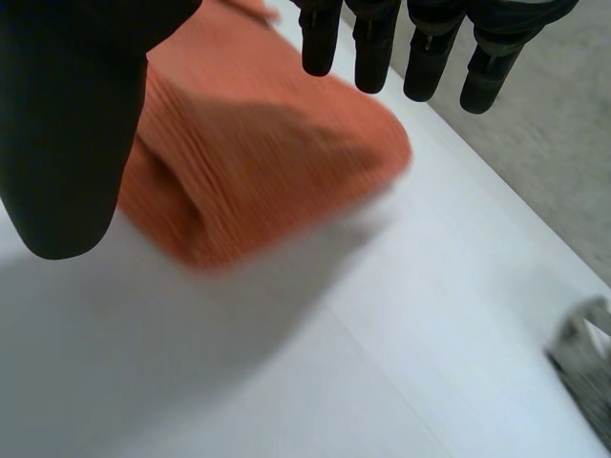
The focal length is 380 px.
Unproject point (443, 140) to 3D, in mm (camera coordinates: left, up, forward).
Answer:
(-192, 116, 510)

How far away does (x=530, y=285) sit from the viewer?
338mm

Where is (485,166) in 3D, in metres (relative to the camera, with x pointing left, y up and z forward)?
(-0.284, 0.092, 0.580)

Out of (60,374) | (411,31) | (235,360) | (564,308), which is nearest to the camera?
(60,374)

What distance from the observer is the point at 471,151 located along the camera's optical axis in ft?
1.937

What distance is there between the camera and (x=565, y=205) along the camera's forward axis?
56.8cm

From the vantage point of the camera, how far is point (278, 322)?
14.6 centimetres

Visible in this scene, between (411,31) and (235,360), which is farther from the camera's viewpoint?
(411,31)

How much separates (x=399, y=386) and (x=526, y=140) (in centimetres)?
54.8

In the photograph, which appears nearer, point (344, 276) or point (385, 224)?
point (344, 276)

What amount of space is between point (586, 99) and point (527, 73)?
0.086 m

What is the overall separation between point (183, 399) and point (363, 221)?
151mm

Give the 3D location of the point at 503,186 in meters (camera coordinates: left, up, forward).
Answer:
(-0.303, 0.059, 0.562)

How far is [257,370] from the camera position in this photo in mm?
128

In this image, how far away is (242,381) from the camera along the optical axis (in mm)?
122

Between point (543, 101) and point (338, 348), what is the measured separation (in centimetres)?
57.0

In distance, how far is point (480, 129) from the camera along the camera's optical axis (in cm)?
60.1

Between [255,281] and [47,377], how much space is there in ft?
0.247

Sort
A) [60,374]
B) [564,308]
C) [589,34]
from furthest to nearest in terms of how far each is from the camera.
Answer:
[589,34]
[564,308]
[60,374]

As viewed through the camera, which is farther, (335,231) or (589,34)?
(589,34)

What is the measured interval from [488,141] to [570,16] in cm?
18.8

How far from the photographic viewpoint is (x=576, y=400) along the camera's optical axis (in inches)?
9.52

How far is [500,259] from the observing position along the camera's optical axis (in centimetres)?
33.9
